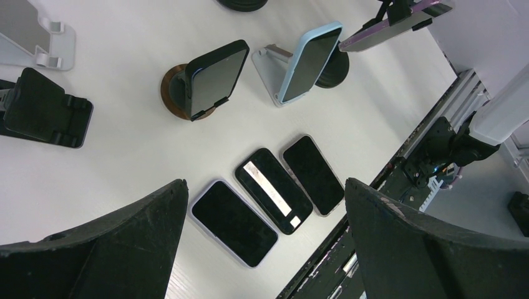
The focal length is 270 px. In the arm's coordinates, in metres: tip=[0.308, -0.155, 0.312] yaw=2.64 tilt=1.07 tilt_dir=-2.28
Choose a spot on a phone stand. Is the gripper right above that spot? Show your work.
Phone stand: at (45, 115)
Where the gripper would land: (201, 188)
Error right in the picture: about -0.189 m
Error up in the picture: about 0.085 m
Picture right, in the arm's axes = (cos(yaw), sin(yaw)) = (cos(2.64), sin(2.64)) = (-0.877, 0.481)
Picture up, in the arm's axes = (-sin(yaw), cos(yaw)) = (-0.481, -0.877)
Move = error right * picture right + error up * picture up = -0.189 * (-0.877, 0.481) + 0.085 * (-0.481, -0.877) = (0.125, -0.165) m
Target = tip + move = (0.308, -0.155) + (0.125, -0.165) = (0.433, -0.320) m
Distance to move = sqrt(0.125^2 + (-0.165)^2) = 0.207 m
Lined up (within 0.02 m)? 0.207 >= 0.02, so no
